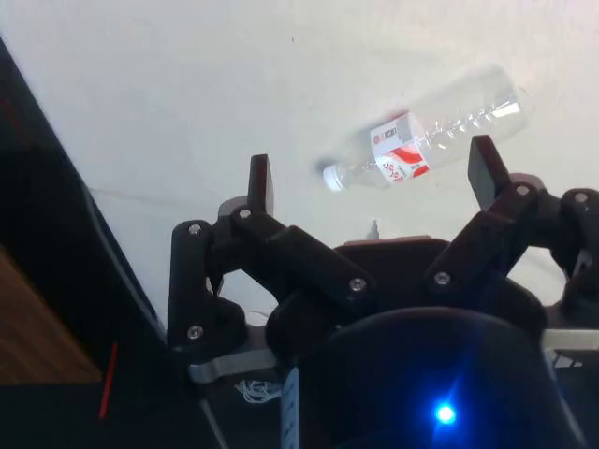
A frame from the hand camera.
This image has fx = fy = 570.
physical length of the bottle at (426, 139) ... 227 millimeters.
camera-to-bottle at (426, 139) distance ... 600 millimeters.
